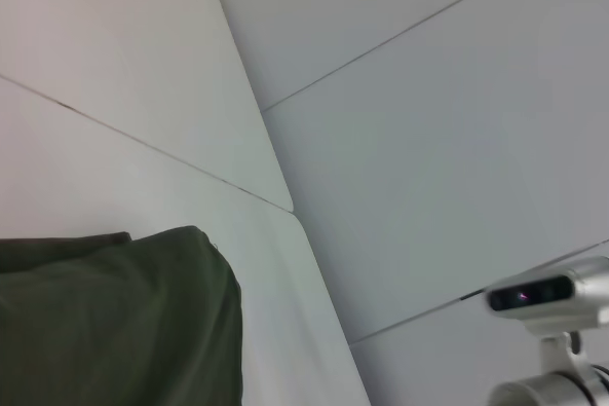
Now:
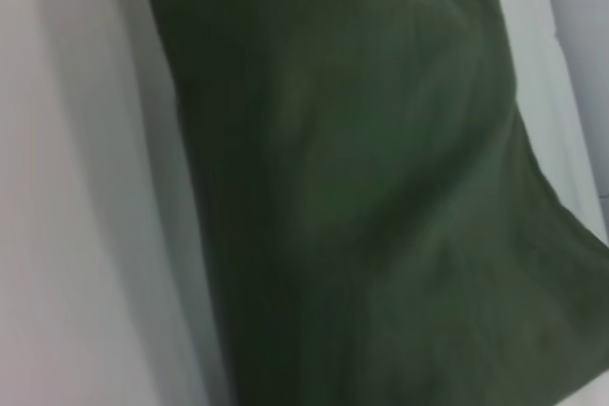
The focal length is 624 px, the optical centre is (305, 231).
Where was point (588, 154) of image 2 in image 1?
[337, 308]
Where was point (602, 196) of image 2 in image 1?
[353, 344]
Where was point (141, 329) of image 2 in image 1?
out of view
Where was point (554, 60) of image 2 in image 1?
[292, 235]
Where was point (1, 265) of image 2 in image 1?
out of view
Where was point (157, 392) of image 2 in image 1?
out of view
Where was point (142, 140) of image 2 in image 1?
out of view
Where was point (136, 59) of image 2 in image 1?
out of view
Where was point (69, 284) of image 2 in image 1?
out of view
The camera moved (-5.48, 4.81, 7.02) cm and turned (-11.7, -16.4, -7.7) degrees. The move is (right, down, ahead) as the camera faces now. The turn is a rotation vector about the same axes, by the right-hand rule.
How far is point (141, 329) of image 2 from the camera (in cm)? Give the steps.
Match in image 1: out of view, so can't triangulate
Estimated depth: about 18.8 cm
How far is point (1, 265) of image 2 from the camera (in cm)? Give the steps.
Match in image 1: out of view, so can't triangulate
Estimated depth: about 15.9 cm
